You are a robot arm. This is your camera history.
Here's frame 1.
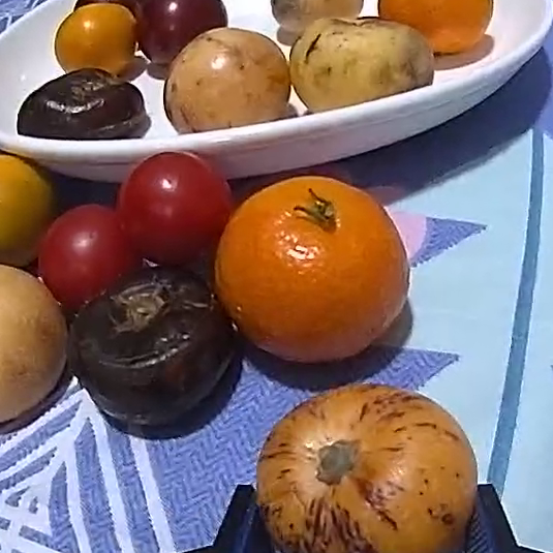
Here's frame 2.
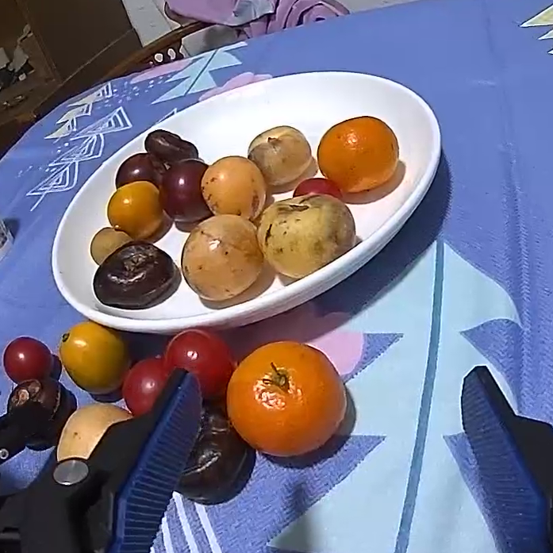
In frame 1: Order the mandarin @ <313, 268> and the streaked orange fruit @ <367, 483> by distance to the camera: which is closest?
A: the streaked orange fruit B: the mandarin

A: the streaked orange fruit

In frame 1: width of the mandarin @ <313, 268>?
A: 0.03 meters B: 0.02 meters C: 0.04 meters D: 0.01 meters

C: 0.04 meters

